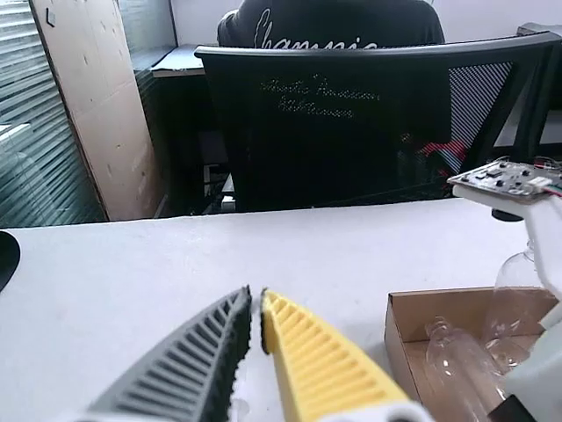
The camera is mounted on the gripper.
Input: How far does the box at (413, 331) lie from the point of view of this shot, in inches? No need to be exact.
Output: Depth: 13 in.
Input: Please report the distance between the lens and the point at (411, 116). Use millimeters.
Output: The depth is 648 mm.
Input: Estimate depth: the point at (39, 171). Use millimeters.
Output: About 1029 mm.
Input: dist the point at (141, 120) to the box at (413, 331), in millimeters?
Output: Looks like 1549 mm.
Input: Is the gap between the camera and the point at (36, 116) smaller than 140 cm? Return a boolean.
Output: True
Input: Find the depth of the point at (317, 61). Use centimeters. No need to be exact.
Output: Roughly 56 cm.
